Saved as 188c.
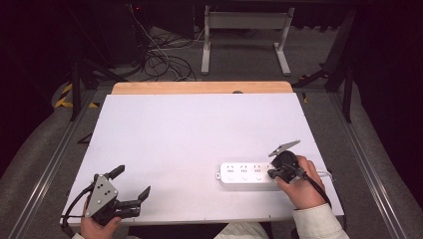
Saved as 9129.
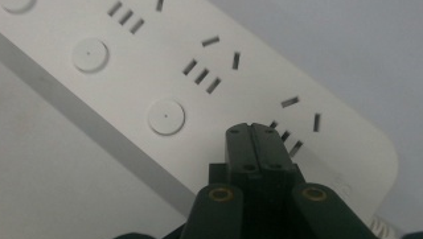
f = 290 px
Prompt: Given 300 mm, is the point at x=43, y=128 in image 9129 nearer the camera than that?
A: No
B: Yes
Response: B

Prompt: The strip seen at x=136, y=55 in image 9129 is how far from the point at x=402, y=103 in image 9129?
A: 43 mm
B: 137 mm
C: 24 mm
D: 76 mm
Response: B

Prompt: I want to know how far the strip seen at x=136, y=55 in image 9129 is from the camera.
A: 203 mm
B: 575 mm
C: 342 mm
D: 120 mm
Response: D

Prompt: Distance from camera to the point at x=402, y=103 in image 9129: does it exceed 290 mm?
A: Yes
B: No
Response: B

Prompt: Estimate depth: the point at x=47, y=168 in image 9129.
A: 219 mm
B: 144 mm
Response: B

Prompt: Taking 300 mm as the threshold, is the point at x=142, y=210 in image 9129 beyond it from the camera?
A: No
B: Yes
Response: A

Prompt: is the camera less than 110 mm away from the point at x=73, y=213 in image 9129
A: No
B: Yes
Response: A

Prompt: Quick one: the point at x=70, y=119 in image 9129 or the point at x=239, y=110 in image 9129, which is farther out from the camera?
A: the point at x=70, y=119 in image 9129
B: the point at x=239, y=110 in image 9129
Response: A

